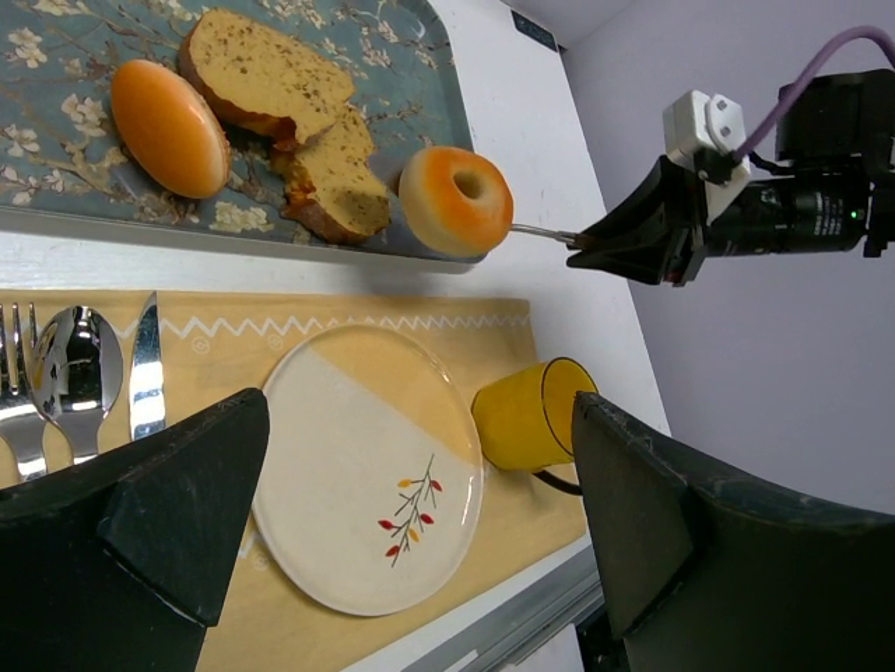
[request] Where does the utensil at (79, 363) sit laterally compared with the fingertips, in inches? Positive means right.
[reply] -6.9
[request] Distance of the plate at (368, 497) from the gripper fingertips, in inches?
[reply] 10.4
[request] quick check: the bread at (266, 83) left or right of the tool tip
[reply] left
